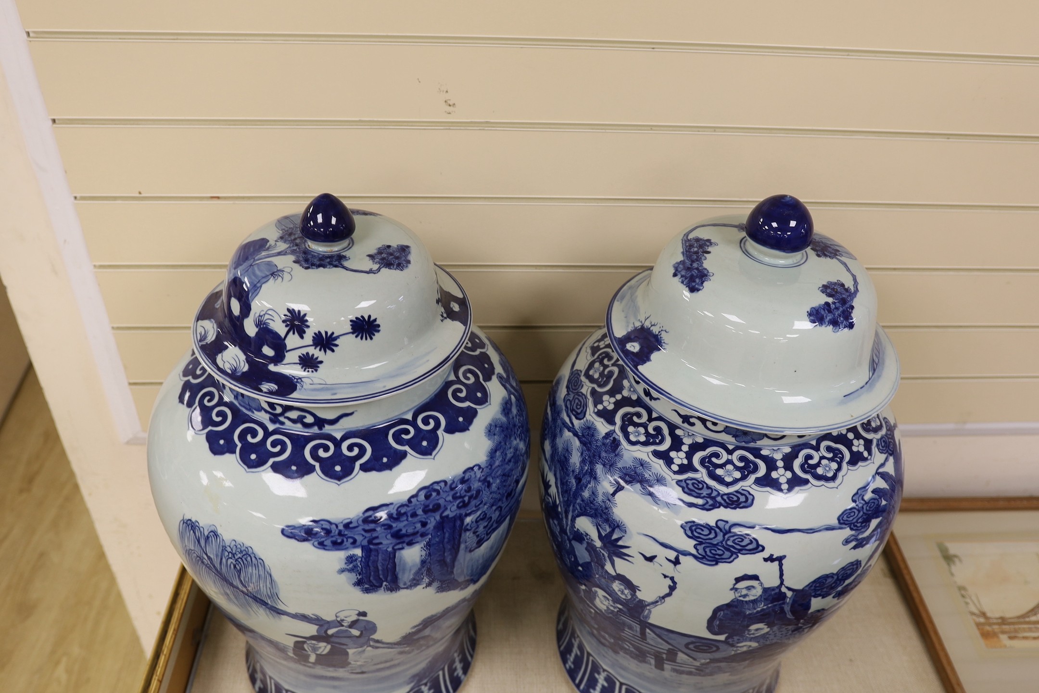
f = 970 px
A grasp on the cobalt blue finial at (780, 224) requires a jaw opening of about 2 inches.
In reality, the domed lid at (757, 324) is 9 inches wide.
The cobalt blue finial at (780, 224) lies at a distance from the domed lid at (757, 324) of about 3 inches.
